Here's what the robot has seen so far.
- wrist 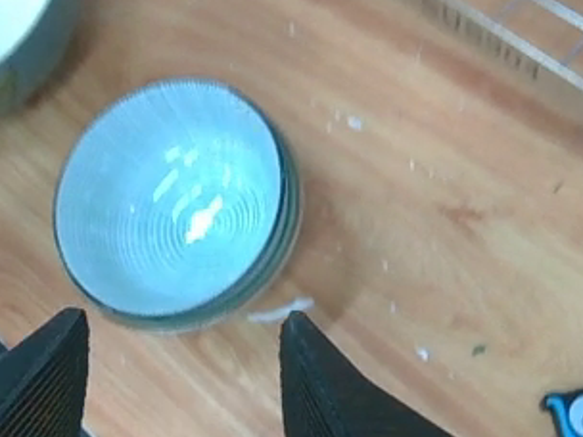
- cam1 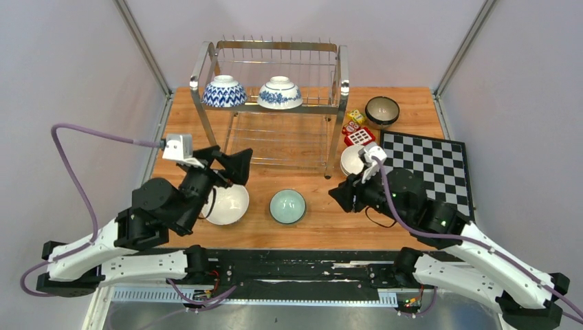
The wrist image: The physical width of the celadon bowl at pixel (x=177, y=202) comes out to 11.2 cm.
